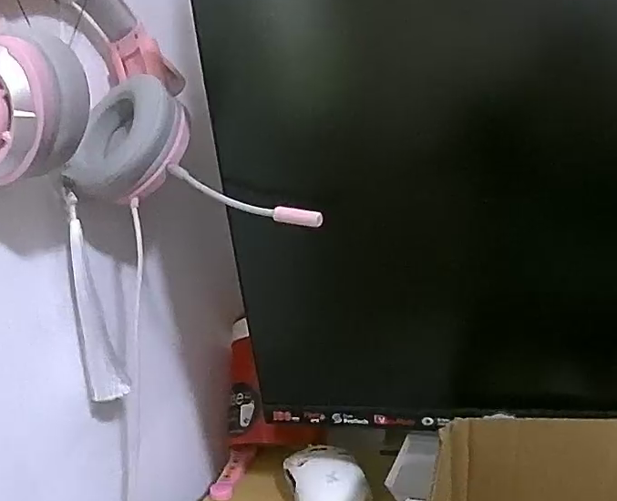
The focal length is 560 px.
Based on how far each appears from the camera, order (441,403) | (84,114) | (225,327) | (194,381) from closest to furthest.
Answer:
(84,114), (441,403), (194,381), (225,327)

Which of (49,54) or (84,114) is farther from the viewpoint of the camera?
(84,114)

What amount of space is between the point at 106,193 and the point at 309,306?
0.160 metres

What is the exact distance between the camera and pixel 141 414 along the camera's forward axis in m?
0.448

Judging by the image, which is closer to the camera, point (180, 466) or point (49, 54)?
point (49, 54)

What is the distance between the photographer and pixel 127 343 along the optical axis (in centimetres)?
44.6

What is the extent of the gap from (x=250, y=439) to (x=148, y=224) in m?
0.222

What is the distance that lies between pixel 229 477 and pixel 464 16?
1.389 feet

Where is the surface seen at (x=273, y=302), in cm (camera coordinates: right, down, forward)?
(-2.4, 3.5, 38.2)

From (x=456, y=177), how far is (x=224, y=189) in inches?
5.86

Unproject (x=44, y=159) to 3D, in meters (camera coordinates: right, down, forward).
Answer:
(-0.149, -0.058, 0.296)

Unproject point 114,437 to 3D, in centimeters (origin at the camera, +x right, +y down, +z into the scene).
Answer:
(-15.6, 14.4, 41.1)

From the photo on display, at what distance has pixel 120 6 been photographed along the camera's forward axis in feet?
1.349

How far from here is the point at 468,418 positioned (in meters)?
0.357

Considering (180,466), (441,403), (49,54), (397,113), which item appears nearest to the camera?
(49,54)

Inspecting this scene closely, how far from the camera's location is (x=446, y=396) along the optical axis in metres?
0.359

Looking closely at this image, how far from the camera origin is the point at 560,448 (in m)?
0.320

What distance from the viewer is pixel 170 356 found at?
1.638ft

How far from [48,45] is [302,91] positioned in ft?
0.502

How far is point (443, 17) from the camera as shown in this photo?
0.302 meters

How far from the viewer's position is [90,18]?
41.3cm

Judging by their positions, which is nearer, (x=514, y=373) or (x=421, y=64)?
(x=421, y=64)

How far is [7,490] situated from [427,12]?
1.290 feet
